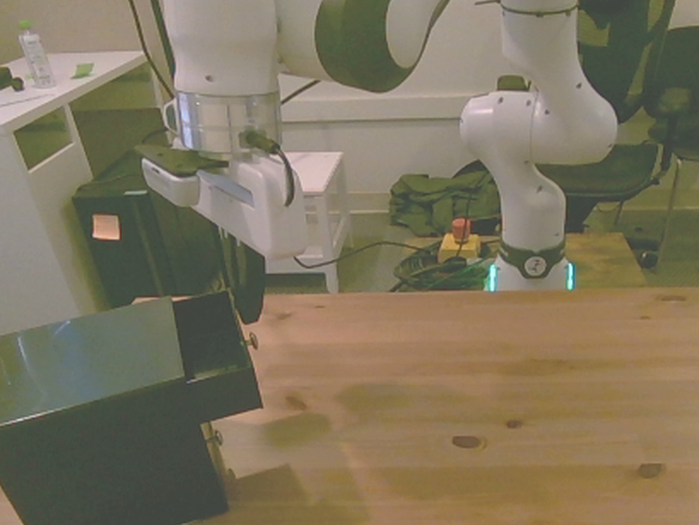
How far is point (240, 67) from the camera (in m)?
0.531
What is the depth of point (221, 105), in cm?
53.6
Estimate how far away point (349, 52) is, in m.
0.532
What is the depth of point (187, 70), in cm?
53.1
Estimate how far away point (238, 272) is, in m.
0.637
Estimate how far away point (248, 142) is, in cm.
55.4
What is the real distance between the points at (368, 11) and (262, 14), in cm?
8.5
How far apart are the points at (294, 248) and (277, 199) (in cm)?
4.5
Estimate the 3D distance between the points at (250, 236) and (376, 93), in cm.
16.6
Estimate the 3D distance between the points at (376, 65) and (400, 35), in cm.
3.1
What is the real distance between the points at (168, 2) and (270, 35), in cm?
7.8
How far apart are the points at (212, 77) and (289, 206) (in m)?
0.116
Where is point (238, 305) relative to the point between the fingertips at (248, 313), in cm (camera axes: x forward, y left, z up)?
-1.4, 0.6, 0.8
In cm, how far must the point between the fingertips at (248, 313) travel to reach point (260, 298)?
2.5
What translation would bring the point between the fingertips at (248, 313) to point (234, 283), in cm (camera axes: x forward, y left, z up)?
-2.3, 0.7, 2.9
